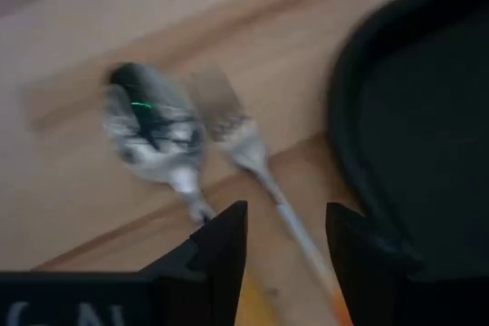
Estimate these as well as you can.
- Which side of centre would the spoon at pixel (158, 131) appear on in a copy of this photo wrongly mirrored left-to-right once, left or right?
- right
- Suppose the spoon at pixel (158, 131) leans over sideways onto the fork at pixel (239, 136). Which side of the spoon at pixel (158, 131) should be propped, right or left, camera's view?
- right
